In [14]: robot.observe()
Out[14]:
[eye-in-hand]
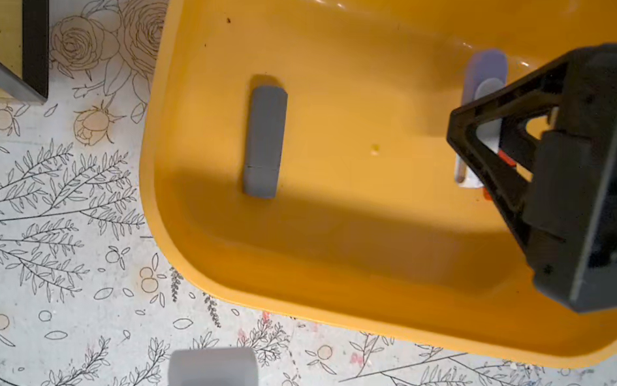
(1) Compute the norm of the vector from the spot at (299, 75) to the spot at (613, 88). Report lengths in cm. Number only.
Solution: 13.3
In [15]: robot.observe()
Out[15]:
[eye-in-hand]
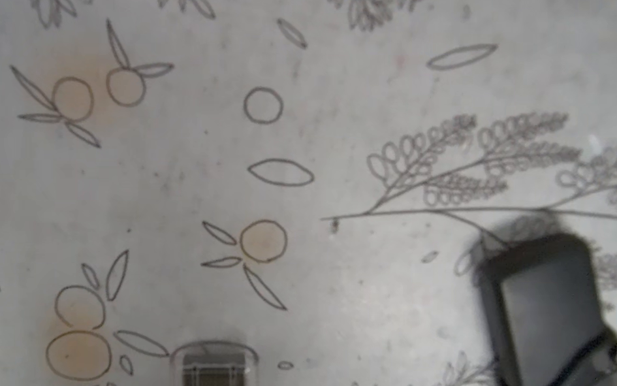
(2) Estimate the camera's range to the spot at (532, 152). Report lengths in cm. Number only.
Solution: 8.4
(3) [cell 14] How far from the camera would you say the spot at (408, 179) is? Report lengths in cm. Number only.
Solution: 26.3
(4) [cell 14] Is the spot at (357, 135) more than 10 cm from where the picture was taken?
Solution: yes
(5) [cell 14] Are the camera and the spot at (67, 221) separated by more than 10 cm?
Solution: yes
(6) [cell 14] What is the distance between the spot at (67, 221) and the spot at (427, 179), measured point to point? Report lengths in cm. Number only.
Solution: 19.5
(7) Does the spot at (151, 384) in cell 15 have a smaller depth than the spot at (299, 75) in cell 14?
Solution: yes
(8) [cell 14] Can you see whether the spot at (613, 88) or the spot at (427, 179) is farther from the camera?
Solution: spot at (427, 179)
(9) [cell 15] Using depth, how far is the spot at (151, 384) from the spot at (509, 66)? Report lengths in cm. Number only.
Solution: 8.0
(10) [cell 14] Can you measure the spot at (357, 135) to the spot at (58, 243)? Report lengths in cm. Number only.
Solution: 16.6
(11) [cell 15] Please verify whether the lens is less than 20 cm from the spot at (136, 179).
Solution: yes
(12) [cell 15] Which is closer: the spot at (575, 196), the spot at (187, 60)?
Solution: spot at (187, 60)
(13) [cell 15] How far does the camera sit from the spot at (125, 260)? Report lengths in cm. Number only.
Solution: 7.2
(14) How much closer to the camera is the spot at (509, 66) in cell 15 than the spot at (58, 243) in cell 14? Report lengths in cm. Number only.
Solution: 12.2
